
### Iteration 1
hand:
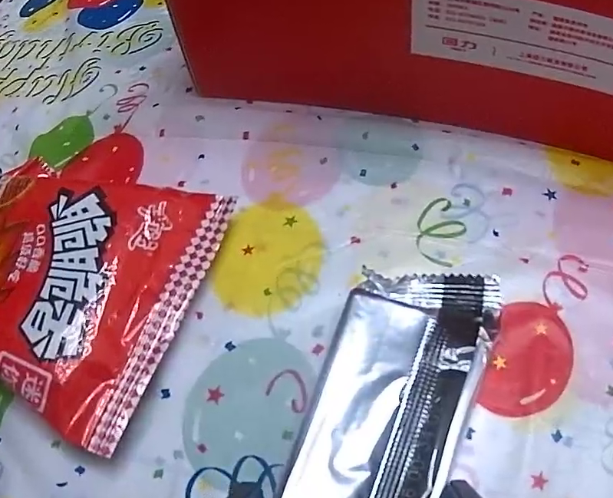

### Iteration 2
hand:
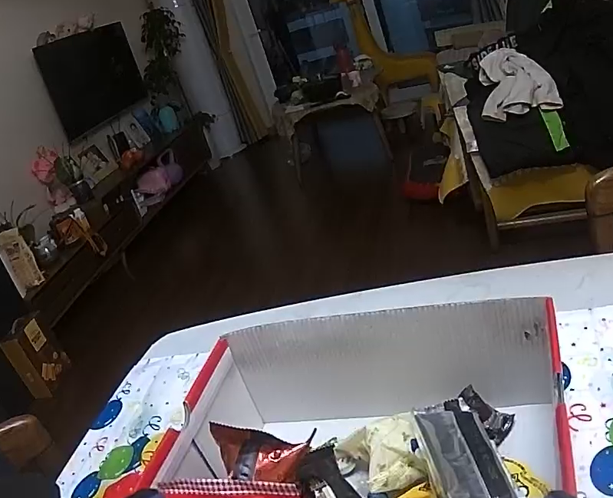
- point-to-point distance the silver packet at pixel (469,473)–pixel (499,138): 169.7 cm
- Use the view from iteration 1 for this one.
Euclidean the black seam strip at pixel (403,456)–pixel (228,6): 17.8 cm
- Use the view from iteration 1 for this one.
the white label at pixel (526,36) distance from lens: 18.4 cm
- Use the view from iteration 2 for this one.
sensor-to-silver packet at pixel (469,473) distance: 32.9 cm
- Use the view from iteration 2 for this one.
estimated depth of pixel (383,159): 356.7 cm
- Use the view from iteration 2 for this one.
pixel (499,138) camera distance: 184.9 cm
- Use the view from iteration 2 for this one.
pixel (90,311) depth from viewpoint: 294.4 cm
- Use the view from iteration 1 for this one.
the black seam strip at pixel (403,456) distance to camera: 13.5 cm
